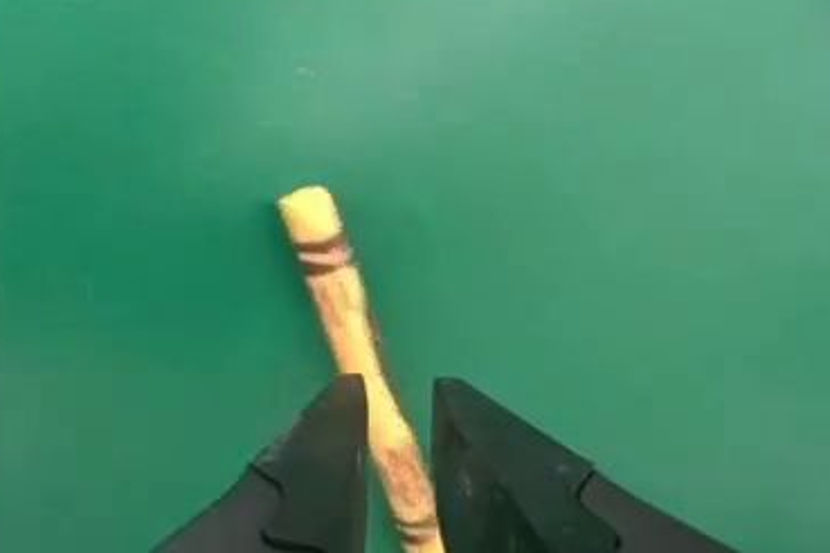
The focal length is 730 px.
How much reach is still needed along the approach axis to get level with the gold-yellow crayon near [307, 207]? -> 2.5 cm from the fingertips.
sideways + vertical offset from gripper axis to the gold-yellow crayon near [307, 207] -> The in-plane displacement from the gripper axis to the gold-yellow crayon near [307, 207] amounts to 1.5 cm to the left and 2.4 cm up.
